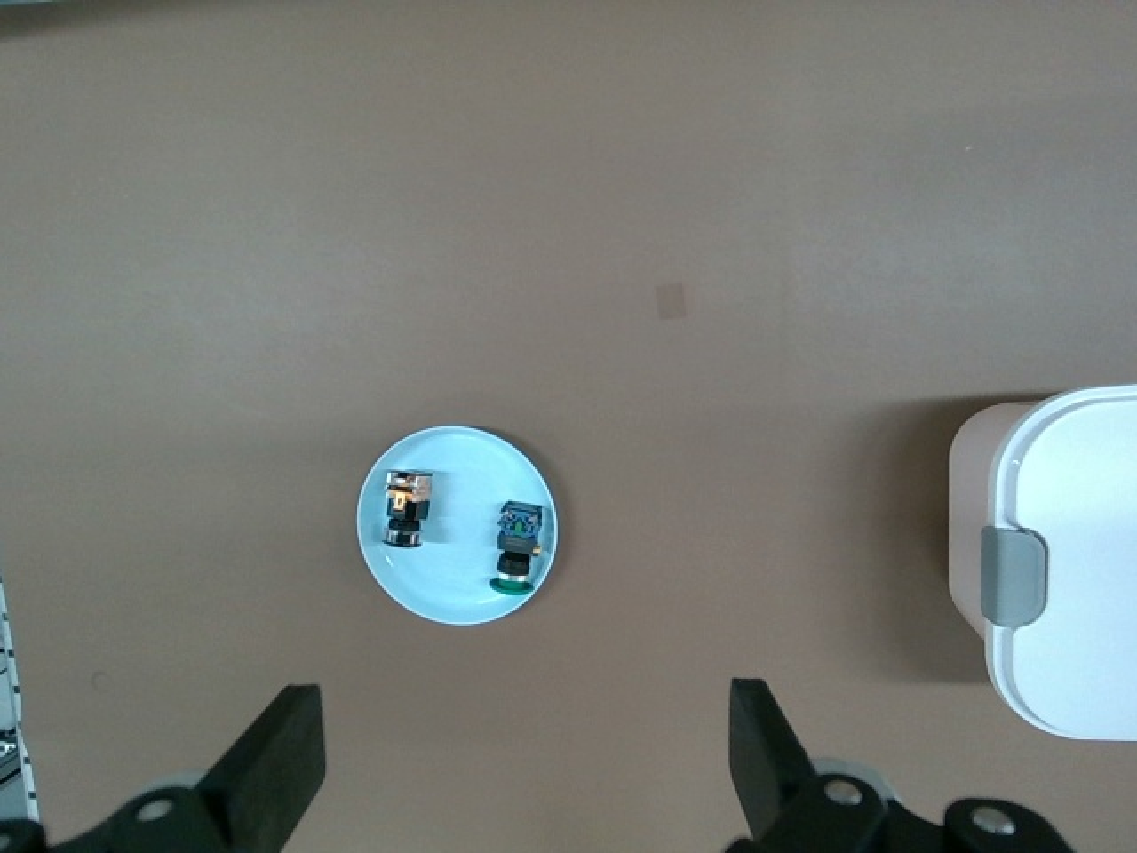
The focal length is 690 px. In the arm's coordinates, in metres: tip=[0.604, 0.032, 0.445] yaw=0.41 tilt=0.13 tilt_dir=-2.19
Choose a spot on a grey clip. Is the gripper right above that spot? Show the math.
Grey clip: at (1015, 576)
Where the gripper would land: (620, 424)
Gap right in the image ≈ 0.262 m
Gap up in the image ≈ -0.079 m
Image right, in the arm's axes = (cos(yaw), sin(yaw)) = (cos(0.41), sin(0.41)) = (0.917, 0.399)
Image up, in the arm's axes = (-sin(yaw), cos(yaw)) = (-0.399, 0.917)
Move = gap right × image right + gap up × image up = 0.262 × (0.917, 0.399) + (-0.079) × (-0.399, 0.917) = (0.272, 0.032) m
Target = tip + move = (0.604, 0.032) + (0.272, 0.032) = (0.876, 0.064) m
Length of the move = √(0.272² + 0.032²) = 0.274 m
Lined up (within 0.02 m)? 0.274 ≥ 0.02, so no
